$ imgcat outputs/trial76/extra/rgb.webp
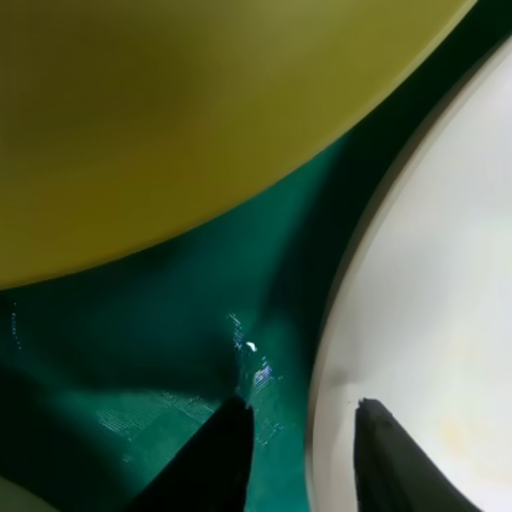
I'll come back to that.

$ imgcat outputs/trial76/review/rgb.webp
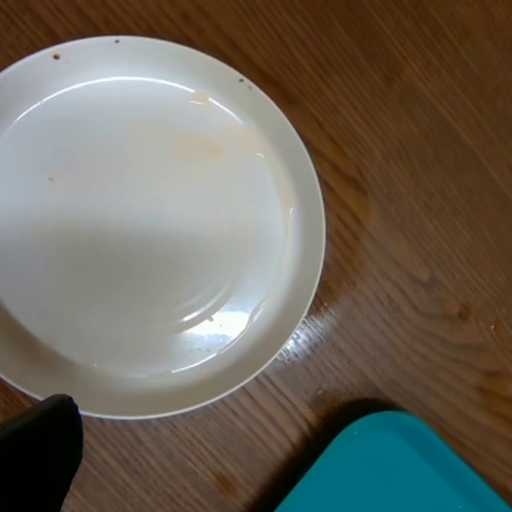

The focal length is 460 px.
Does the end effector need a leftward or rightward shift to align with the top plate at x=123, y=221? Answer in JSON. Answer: {"estimate": "left"}
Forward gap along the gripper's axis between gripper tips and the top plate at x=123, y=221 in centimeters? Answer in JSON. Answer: {"estimate_cm": 15.7}
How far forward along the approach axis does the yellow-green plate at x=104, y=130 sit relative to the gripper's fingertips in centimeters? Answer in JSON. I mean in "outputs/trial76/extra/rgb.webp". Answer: {"estimate_cm": 0.5}
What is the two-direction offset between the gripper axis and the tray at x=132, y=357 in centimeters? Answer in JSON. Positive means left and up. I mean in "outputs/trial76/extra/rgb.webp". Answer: {"left_cm": 3.4, "up_cm": 1.2}
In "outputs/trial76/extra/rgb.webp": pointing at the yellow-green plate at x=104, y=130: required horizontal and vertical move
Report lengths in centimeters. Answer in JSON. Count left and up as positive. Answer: {"left_cm": 3.1, "up_cm": 5.8}
